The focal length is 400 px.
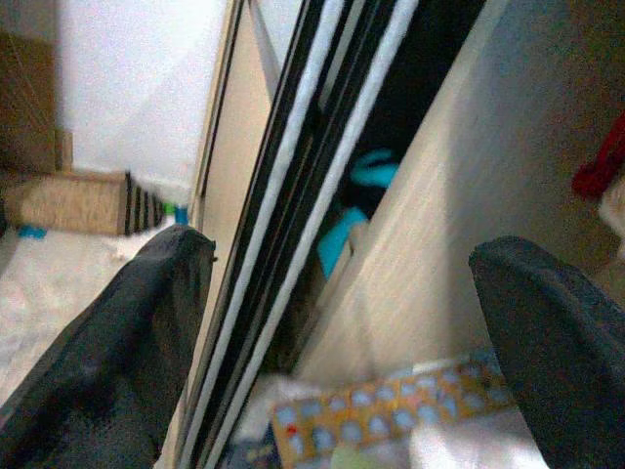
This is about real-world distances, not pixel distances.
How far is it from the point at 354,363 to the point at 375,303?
137mm

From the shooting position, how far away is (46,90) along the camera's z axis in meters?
0.97

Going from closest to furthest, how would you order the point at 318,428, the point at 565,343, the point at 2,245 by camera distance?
1. the point at 565,343
2. the point at 318,428
3. the point at 2,245

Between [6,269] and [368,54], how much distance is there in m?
1.00

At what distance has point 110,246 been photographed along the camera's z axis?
3.467 ft

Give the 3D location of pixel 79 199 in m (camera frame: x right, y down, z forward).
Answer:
(-0.609, -0.081, 1.027)

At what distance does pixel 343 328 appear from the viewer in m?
0.55

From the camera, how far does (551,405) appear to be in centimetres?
7.1

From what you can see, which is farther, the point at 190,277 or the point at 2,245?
the point at 2,245

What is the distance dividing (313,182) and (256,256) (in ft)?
0.37

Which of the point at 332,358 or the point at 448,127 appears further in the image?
the point at 332,358

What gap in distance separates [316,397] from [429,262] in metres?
0.27

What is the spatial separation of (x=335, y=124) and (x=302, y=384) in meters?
0.45

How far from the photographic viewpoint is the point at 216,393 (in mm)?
532

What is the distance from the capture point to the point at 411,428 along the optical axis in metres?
0.52

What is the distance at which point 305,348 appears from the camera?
1.915ft

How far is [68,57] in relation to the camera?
3.165ft

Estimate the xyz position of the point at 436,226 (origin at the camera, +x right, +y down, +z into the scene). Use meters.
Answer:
(0.140, -0.005, 0.450)

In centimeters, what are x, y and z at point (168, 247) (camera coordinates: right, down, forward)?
(-2.9, 0.3, 8.0)

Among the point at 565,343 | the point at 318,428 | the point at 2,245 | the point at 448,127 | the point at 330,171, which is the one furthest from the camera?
the point at 2,245

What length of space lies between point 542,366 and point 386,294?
44.8cm

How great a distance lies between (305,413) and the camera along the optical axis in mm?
555

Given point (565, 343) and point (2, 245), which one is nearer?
point (565, 343)
